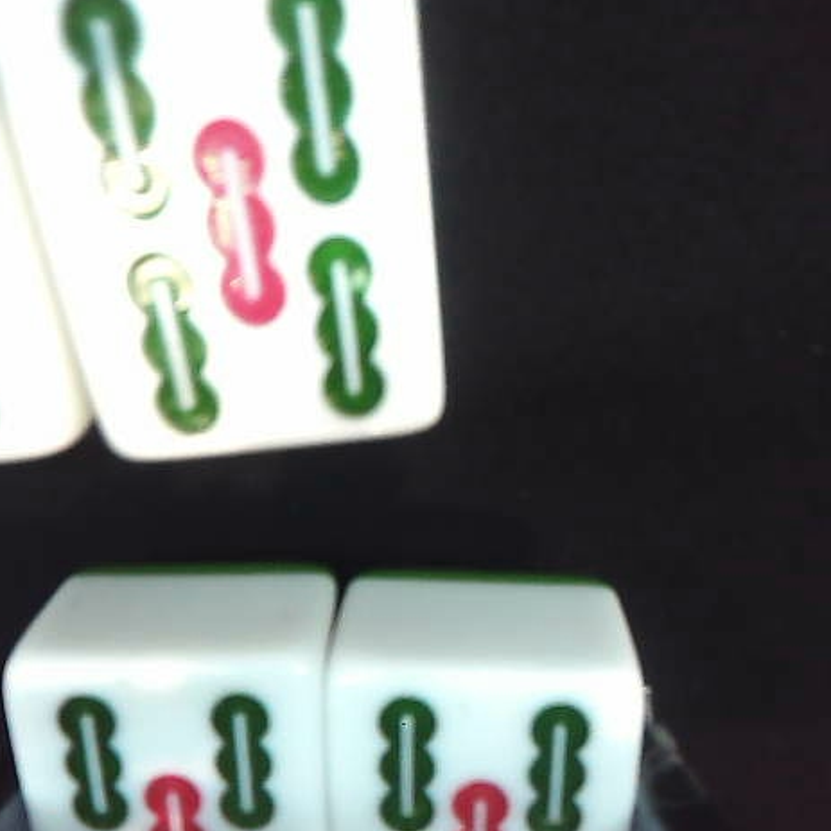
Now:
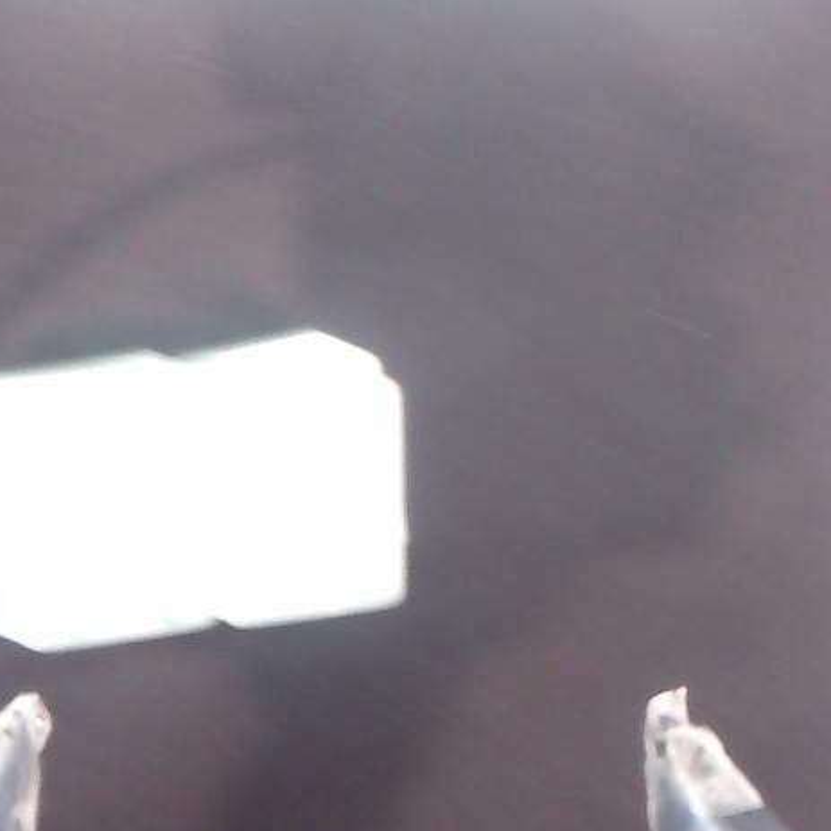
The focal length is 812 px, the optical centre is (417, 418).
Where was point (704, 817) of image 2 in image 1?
on the gripper
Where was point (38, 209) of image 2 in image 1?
out of view
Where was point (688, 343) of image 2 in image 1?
out of view
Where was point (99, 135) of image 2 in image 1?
out of view
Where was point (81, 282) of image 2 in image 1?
out of view
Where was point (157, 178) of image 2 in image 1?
out of view
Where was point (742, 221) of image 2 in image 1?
out of view
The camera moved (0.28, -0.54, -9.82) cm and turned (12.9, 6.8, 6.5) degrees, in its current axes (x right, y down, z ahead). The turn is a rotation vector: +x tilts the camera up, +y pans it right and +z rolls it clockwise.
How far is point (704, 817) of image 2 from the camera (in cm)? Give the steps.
In image 1: it moves with the camera, so can't triangulate
Depth ≈ 8.0 cm
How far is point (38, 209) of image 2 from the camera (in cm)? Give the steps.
In image 1: out of view, so can't triangulate
Depth ≈ 16.7 cm
